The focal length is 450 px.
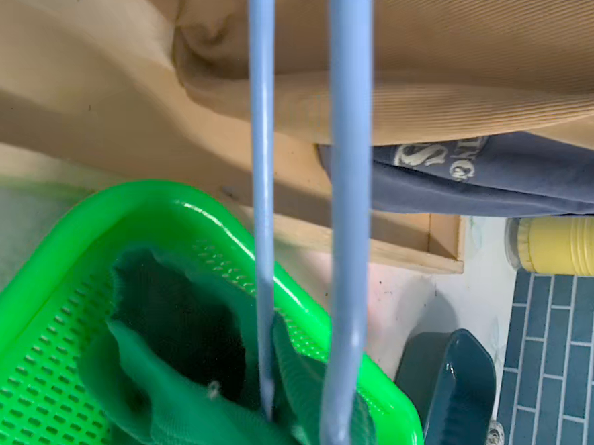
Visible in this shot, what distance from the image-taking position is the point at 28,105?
0.992 ft

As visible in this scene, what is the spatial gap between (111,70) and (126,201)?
13.4 cm

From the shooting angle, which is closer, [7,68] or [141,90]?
[7,68]

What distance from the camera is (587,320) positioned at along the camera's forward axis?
76.7 centimetres

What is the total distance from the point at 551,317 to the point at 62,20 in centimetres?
85.8

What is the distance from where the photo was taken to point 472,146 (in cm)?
34.2

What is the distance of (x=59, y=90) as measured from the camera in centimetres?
31.4

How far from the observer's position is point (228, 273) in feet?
0.98

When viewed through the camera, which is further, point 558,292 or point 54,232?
point 558,292

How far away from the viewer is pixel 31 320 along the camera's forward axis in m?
0.22

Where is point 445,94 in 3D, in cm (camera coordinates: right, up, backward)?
(7.2, 5.6, -21.2)

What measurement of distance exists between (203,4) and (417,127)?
194 mm

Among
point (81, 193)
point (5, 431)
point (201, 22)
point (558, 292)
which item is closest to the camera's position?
point (5, 431)

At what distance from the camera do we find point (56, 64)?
313mm

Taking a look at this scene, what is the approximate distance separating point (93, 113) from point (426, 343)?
42.1cm

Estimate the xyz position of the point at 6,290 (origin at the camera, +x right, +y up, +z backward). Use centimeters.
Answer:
(-12.4, -2.8, -21.0)

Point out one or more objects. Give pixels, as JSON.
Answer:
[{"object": "light blue hanger", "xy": [349, 159]}]

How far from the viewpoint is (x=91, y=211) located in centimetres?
23.3
